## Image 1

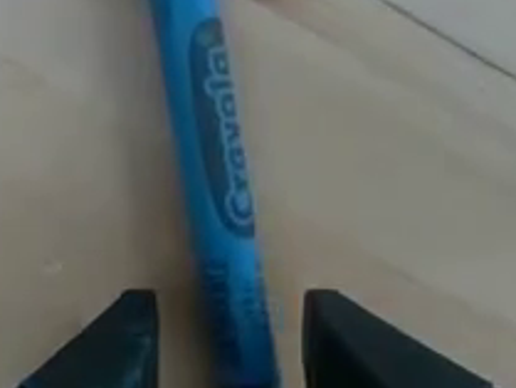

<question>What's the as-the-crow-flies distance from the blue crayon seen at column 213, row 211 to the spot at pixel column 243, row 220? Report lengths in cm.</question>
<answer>0.4 cm</answer>
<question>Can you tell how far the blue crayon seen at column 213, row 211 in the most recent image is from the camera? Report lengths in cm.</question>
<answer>10.4 cm</answer>
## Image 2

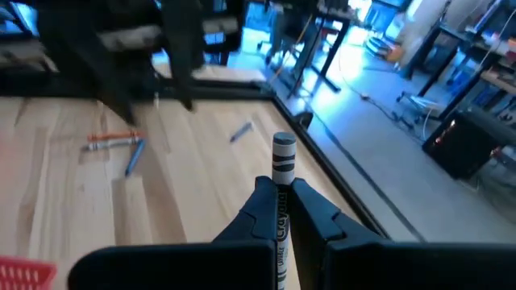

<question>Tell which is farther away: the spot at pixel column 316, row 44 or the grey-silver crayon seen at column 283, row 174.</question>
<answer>the spot at pixel column 316, row 44</answer>
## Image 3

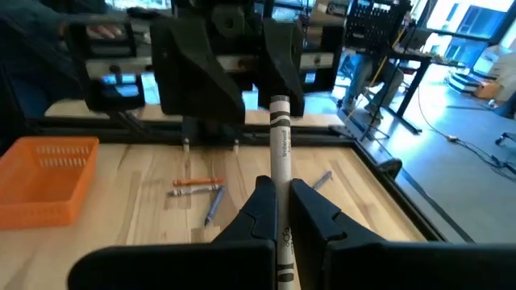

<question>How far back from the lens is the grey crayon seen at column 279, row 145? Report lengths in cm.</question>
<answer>10.6 cm</answer>
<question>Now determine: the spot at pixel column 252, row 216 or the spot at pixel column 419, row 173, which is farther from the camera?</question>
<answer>the spot at pixel column 419, row 173</answer>
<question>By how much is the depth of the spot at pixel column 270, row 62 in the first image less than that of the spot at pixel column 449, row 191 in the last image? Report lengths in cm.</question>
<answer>202.3 cm</answer>
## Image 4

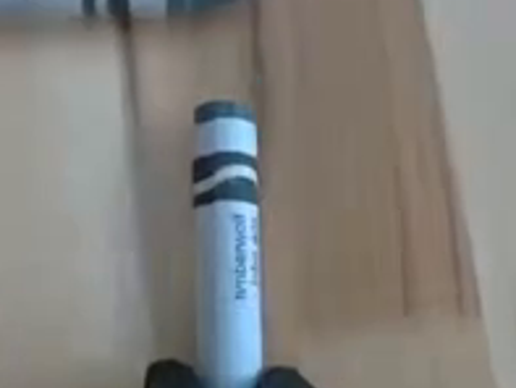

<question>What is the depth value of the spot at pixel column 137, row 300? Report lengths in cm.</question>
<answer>11.1 cm</answer>
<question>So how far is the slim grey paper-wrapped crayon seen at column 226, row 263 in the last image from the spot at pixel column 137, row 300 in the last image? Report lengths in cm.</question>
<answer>1.5 cm</answer>
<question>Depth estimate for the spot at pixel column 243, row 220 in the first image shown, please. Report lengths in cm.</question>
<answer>10.6 cm</answer>
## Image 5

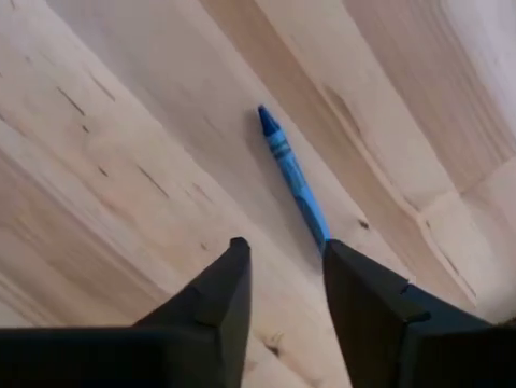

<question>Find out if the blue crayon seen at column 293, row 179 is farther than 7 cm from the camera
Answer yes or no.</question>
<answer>yes</answer>
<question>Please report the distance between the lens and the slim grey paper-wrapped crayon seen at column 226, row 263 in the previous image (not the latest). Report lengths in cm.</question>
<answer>10.4 cm</answer>
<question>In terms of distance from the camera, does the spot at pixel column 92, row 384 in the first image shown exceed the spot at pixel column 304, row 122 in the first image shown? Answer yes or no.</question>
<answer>no</answer>
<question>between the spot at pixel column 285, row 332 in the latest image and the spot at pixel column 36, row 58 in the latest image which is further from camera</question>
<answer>the spot at pixel column 285, row 332 in the latest image</answer>
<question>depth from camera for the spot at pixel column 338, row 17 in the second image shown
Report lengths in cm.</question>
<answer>254.5 cm</answer>
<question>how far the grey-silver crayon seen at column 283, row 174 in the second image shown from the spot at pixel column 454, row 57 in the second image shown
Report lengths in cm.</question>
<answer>427.2 cm</answer>
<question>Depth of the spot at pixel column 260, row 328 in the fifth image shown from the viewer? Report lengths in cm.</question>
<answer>19.5 cm</answer>
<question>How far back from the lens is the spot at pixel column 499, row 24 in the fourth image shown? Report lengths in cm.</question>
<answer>12.1 cm</answer>
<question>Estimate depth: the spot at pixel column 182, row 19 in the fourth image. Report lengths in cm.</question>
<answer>12.0 cm</answer>
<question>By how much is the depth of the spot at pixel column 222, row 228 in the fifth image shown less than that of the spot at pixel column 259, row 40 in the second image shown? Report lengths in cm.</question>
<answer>340.0 cm</answer>
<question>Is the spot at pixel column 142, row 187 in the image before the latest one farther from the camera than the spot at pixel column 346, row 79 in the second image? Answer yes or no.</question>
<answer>no</answer>
